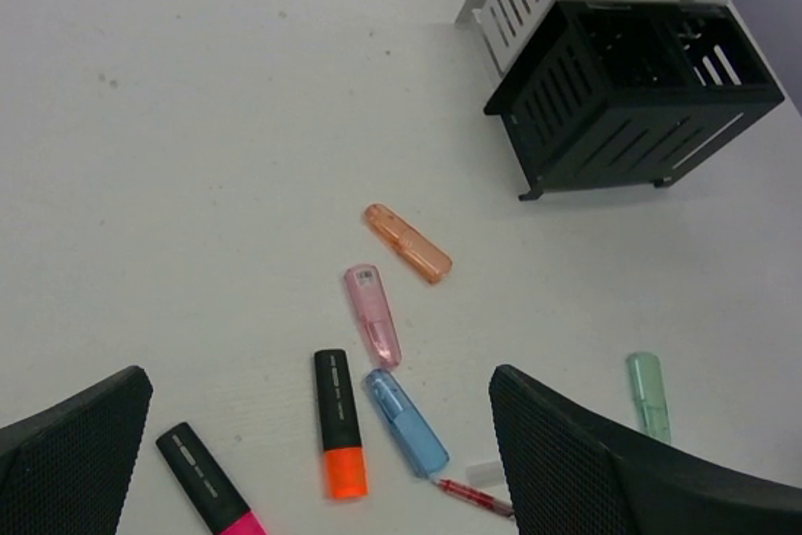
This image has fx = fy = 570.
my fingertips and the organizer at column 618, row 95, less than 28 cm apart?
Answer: no
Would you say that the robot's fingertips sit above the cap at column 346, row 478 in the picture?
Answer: Yes.
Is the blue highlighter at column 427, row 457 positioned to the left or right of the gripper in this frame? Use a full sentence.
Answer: In this image, the blue highlighter at column 427, row 457 sits on the gripper's right.
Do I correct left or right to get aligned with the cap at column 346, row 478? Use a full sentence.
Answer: To line up with the cap at column 346, row 478, the gripper must shift right.
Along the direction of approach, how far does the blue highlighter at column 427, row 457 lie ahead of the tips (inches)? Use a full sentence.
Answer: Projected onto the approach axis, the distance from the fingertips to the blue highlighter at column 427, row 457 comes to 4.4 in.
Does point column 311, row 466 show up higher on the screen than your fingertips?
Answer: No.
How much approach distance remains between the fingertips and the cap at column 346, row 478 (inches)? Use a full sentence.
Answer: In the pointing direction, the distance still to close between the jaws and the cap at column 346, row 478 is 3.6 in.
